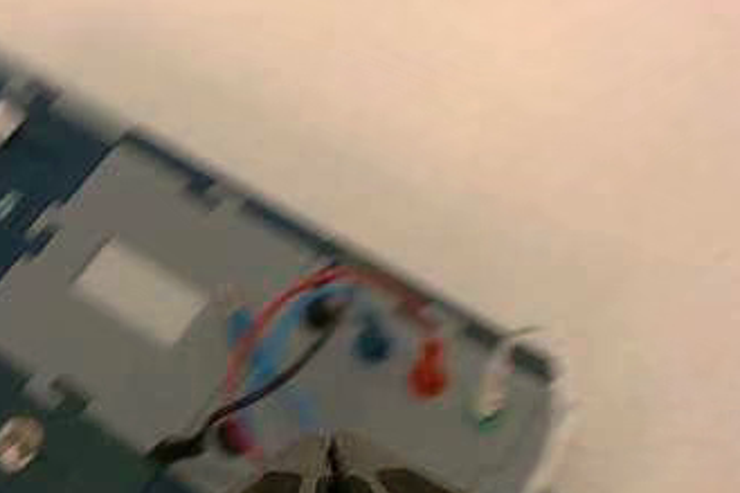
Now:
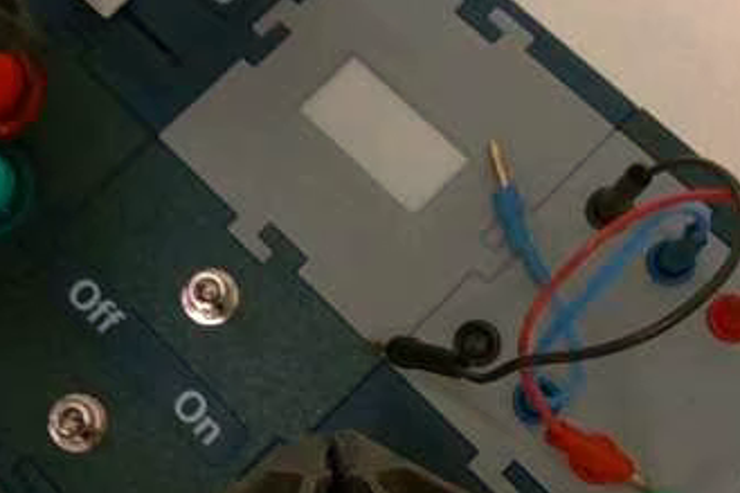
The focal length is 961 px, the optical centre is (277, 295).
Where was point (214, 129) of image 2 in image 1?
[7, 311]
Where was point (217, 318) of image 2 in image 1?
[23, 458]
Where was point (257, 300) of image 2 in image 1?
[55, 437]
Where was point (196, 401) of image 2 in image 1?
out of view
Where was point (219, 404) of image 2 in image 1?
out of view
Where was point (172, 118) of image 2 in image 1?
out of view
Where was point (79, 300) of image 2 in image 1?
out of view
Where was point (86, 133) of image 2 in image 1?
out of view
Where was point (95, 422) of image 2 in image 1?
out of view
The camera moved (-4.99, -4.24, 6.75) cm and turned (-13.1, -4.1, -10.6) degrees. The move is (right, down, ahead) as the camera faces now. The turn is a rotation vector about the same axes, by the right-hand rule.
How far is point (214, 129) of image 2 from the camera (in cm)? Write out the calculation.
In image 1: (7, 311)
Lens distortion: small
Corrected for the turn = (7, 311) rotated by (13.1, 4.1, 10.6) degrees = (95, 46)
Shift in x = 95 - 214 = -119 px
Pixels from centre = 95 - 277 = -182 px
Depth = (focal length * move right - pixels from centre * move ahead) / shift = (961 * (-4.99) - (-182) * 6.75) / (-119) = (-4795.39 - (-1228.5)) / (-119) = -3566.89 / (-119) = 30.0 cm
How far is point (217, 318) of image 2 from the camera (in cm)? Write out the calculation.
In image 1: (23, 458)
Lens distortion: small
Corrected for the turn = (23, 458) rotated by (13.1, 4.1, 10.6) degrees = (92, 195)
Shift in x = 92 - 217 = -125 px
Pixels from centre = 92 - 277 = -185 px
Depth = (focal length * move right - pixels from centre * move ahead) / shift = (961 * (-4.99) - (-185) * 6.75) / (-125) = (-4795.39 - (-1248.75)) / (-125) = -3546.64 / (-125) = 28.4 cm
